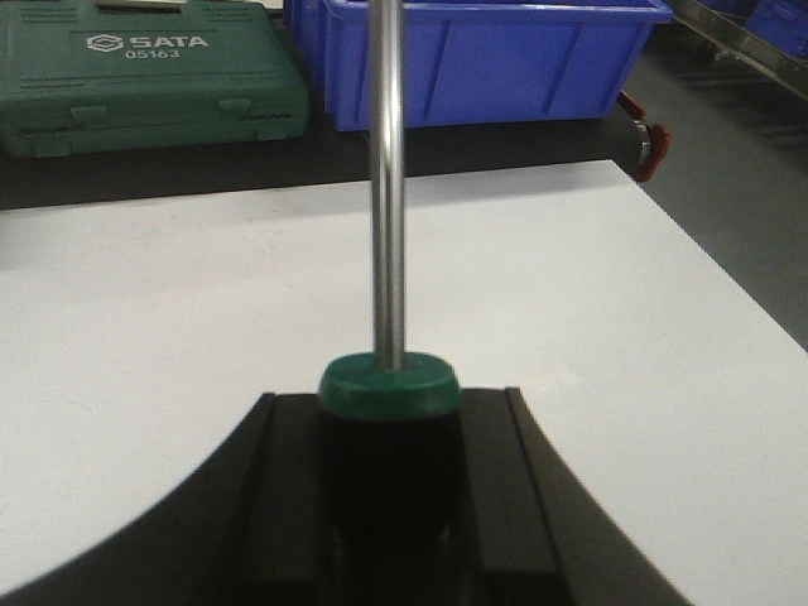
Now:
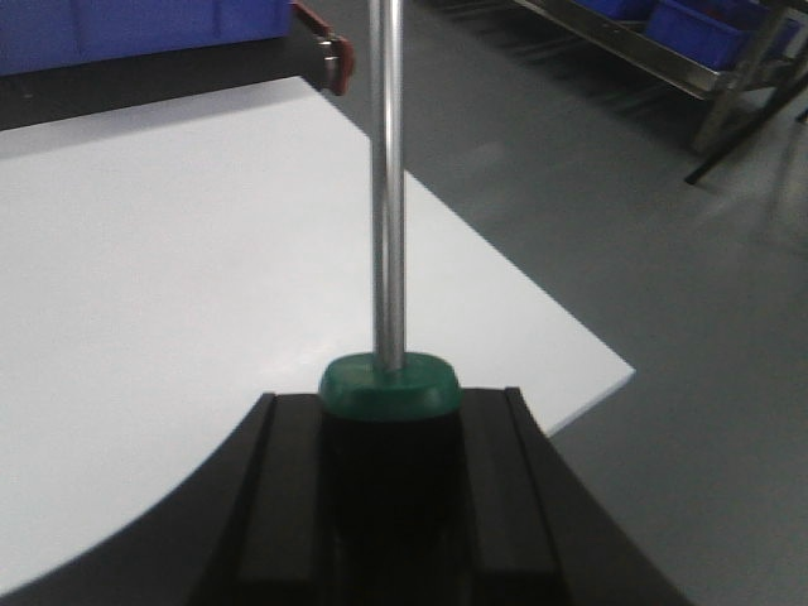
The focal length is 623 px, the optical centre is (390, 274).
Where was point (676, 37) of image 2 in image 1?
out of view
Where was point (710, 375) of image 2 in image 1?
out of view
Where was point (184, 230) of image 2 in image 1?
[516, 313]
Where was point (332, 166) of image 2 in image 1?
[655, 265]
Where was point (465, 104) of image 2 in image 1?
[703, 181]
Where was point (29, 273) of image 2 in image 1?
hidden
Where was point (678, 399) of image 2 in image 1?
out of view
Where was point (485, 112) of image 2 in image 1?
[725, 193]
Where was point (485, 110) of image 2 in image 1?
[725, 191]
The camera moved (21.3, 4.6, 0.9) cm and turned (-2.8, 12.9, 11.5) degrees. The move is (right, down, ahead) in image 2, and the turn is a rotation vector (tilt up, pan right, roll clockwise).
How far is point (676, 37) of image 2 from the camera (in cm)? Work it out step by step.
In image 1: out of view, so can't triangulate
Depth by eye ≈ 230.9 cm
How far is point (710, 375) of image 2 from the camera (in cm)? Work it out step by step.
In image 1: out of view, so can't triangulate
Depth by eye ≈ 164.1 cm
